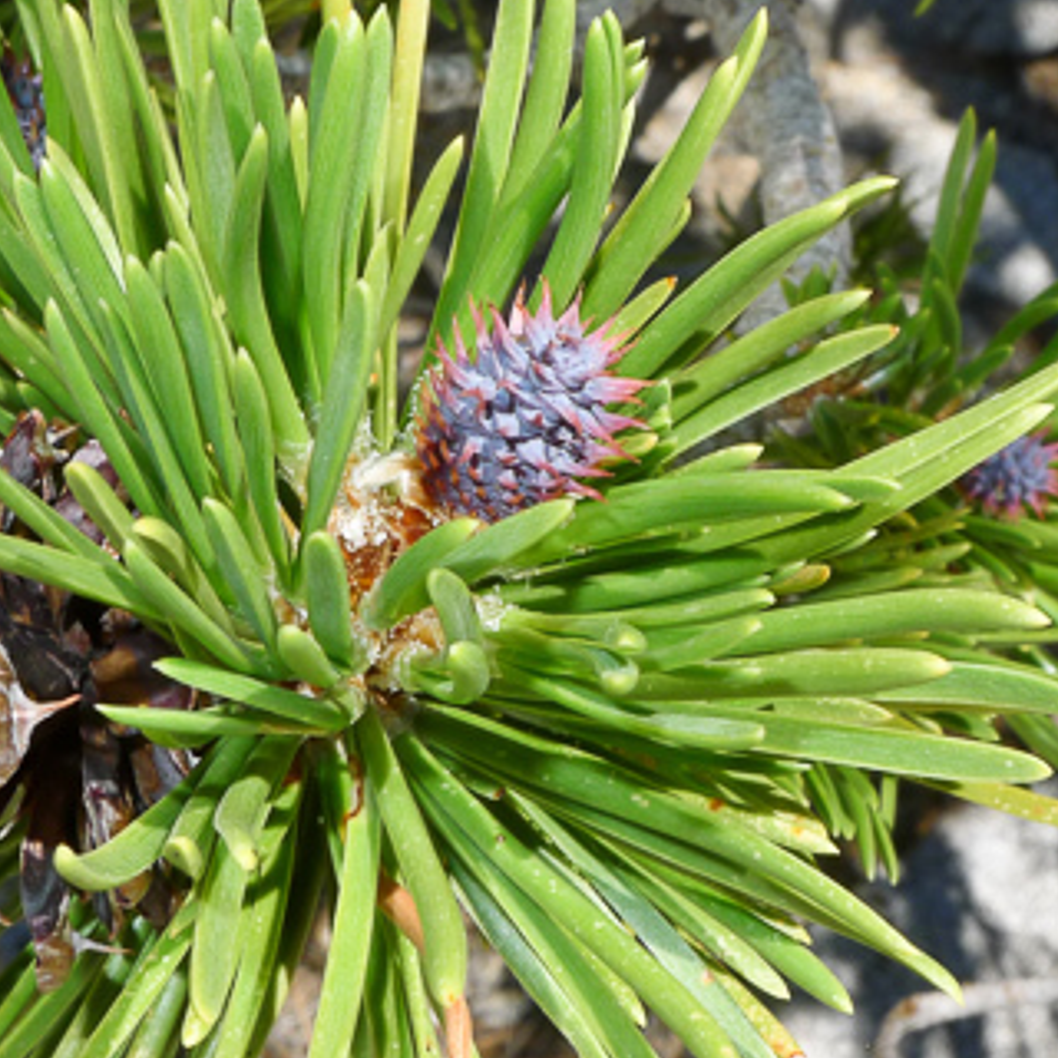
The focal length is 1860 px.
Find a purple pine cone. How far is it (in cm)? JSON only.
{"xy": [524, 414], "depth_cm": 12.7}
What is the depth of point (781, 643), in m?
0.123
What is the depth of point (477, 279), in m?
0.138
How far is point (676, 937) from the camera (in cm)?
13.1
